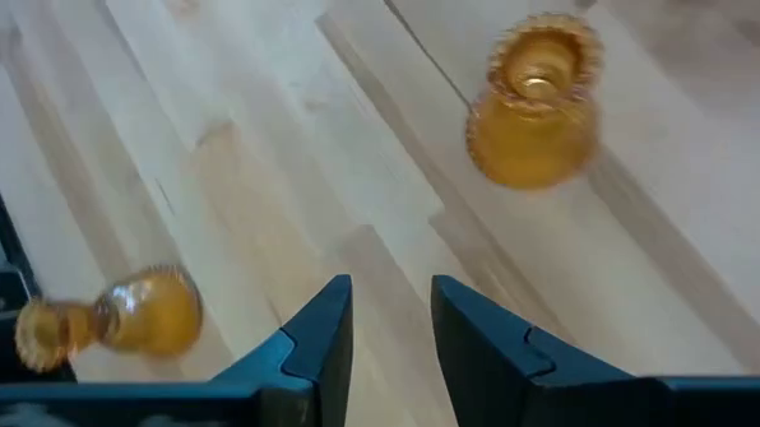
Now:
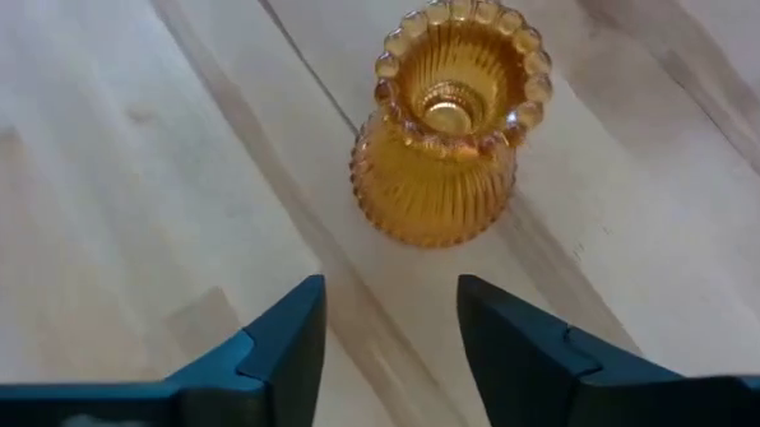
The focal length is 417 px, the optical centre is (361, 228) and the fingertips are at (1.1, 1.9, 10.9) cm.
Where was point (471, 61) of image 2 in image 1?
[550, 51]
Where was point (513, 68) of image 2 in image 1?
[577, 53]
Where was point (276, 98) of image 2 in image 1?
[409, 87]
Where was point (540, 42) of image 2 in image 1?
[594, 36]
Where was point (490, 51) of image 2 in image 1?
[562, 44]
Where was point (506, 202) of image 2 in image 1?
[588, 149]
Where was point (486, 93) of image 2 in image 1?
[562, 70]
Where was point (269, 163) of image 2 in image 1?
[405, 134]
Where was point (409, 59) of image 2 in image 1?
[510, 54]
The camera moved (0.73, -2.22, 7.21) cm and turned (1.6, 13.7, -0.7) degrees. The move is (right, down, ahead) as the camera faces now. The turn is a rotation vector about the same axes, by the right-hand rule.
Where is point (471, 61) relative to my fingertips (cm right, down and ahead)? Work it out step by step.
Same point in image 1: (550, 51)
Lens distortion: small, but the shift is too small to rely on once the turn is undone
Estimated depth ≈ 9.3 cm
Right of the camera = (x − centre x) × depth / focal length = (471 − 361) × 9.3 / 417 = 2.5 cm
Down from the camera = (y − centre y) × depth / focal length = (61 − 228) × 9.3 / 417 = -3.7 cm
Offset = (right, down, depth) − fingertips = (2.5, -3.7, 9.3) − (1.1, 1.9, 10.9) = (1.4, -5.6, -1.6) cm
Would closing now pinch that exact spot? no
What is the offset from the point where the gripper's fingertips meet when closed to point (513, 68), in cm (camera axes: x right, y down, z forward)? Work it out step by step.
Same point in image 1: (577, 53)
Lens distortion: small
With the camera's turn undone = (577, 53) rotated by (-1.6, -13.7, 0.7) degrees = (463, 83)
Disparity in x = 463 − 513 = -50 px
Pixels from centre = 463 − 361 = 102 px
Depth = (focal length × move right − pixels from centre × move ahead) / disparity = (417 × 0.73 − 102 × 7.21) / (-50) = (304.41 − 735.42) / (-50) = -431.01 / (-50) = 8.6 cm
Right of the camera = (x − centre x) × depth / focal length = (513 − 361) × 8.6 / 417 = 3.1 cm
Down from the camera = (y − centre y) × depth / focal length = (68 − 228) × 8.6 / 417 = -3.3 cm
Offset = (right, down, depth) − fingertips = (3.1, -3.3, 8.6) − (1.1, 1.9, 10.9) = (2.0, -5.2, -2.3) cm
Would closing now pinch that exact spot? no
